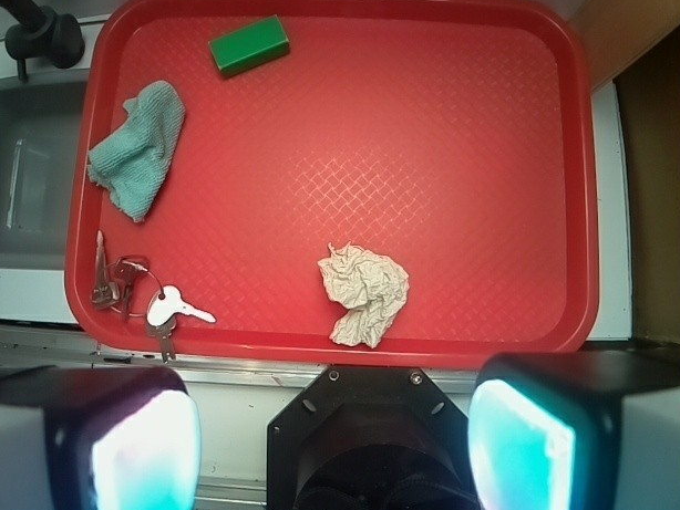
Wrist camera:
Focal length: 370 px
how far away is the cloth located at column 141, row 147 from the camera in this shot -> It's 26.3 cm away.
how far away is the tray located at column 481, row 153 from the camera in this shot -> It's 30.5 cm away.
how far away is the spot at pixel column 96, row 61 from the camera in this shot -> It's 28.5 cm away.
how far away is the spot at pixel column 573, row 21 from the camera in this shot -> It's 31.2 cm away.
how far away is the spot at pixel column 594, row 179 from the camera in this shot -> It's 29.4 cm away.
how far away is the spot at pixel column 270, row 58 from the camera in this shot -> It's 30.2 cm away.
